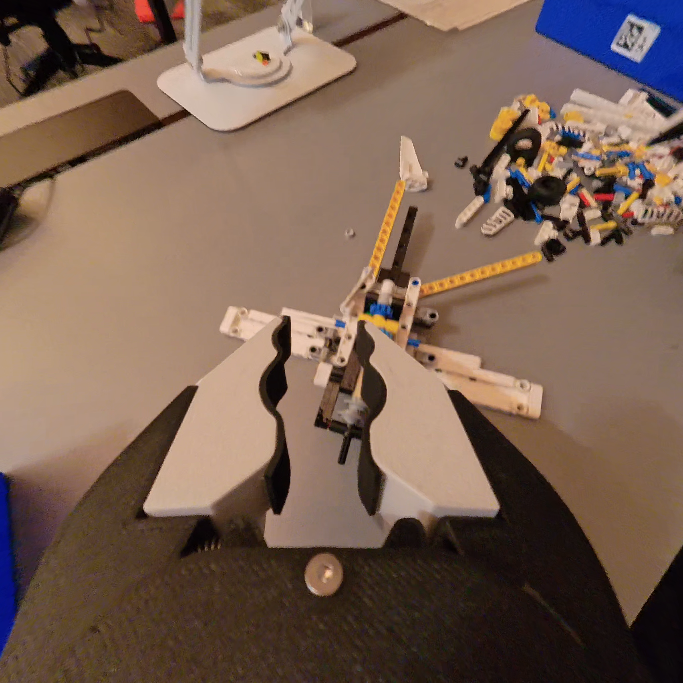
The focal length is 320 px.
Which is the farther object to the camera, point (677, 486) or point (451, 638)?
point (677, 486)

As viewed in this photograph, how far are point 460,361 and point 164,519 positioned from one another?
0.209 meters

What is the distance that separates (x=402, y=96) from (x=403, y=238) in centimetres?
25.7

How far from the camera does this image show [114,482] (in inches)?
2.54

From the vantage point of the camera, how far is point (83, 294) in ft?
0.883

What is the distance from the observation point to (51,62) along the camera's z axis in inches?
60.61

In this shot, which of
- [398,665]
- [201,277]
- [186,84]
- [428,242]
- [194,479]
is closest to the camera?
[398,665]

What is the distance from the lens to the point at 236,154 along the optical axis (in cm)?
35.8

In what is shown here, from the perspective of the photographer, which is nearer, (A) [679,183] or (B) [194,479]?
(B) [194,479]

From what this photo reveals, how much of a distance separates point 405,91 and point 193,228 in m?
0.316

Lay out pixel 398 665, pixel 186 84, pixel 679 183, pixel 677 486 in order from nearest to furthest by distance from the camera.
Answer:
pixel 398 665 < pixel 677 486 < pixel 679 183 < pixel 186 84

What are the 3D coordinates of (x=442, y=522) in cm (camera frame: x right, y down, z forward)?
(2.0, 3.5, 6.2)

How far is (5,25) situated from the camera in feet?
4.378

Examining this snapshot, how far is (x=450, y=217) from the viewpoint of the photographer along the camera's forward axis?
0.313m

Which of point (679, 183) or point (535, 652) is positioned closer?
point (535, 652)

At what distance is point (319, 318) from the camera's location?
0.810 ft

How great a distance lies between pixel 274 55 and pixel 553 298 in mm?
457

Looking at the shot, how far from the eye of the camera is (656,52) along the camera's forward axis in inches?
15.42

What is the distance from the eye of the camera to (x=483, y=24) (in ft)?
1.625

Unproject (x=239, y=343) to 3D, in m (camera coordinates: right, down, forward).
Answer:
(-0.080, 0.002, 0.249)

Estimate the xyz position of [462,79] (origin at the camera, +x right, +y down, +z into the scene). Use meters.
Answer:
(0.151, -0.329, 0.427)

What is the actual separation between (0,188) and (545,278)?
19.27 inches

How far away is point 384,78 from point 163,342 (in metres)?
0.427
